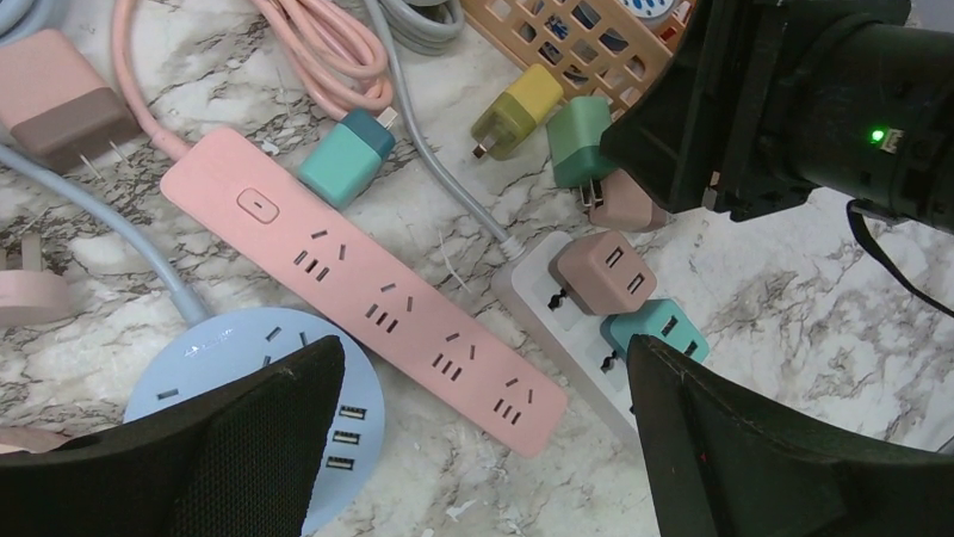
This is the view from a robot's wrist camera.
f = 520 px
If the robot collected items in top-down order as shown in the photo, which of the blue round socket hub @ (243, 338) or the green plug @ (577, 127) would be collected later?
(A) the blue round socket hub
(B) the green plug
(A) the blue round socket hub
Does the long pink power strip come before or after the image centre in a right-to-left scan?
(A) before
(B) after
(B) after
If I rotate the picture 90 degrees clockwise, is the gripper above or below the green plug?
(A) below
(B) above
(B) above
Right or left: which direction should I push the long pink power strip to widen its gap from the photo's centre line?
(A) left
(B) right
(A) left
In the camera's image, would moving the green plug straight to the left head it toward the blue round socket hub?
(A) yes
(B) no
(A) yes
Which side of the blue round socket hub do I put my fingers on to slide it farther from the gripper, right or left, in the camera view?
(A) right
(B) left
(A) right
